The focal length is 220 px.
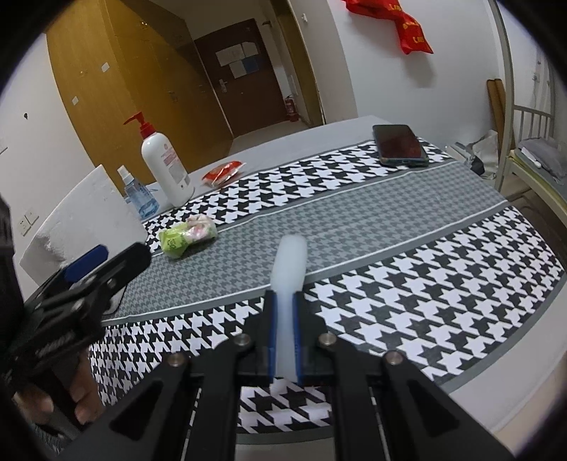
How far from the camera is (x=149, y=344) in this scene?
7.08 inches

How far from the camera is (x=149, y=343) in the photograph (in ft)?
0.593

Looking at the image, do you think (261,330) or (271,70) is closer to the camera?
(261,330)

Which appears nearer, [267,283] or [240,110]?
[267,283]

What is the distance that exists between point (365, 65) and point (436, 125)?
2.266 feet

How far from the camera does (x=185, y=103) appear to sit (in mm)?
1741

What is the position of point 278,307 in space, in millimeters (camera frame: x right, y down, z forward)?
(-3, 38, 120)

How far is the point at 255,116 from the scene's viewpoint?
10.884 feet

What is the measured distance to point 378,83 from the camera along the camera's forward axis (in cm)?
93.8

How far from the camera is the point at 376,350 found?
12.6 centimetres

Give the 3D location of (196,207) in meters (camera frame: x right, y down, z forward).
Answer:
(-0.149, -0.057, 0.347)

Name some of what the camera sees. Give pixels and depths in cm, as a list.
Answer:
- white foam strip (289, 273): 13.9 cm
- houndstooth cloth (408, 298): 14.4 cm

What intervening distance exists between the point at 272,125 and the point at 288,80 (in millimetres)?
879

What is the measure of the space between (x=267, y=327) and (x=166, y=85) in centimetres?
216.3

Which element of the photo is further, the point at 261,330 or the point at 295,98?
the point at 295,98

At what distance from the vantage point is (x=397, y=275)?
161 millimetres

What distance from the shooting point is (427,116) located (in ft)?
3.494

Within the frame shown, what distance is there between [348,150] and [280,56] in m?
3.541
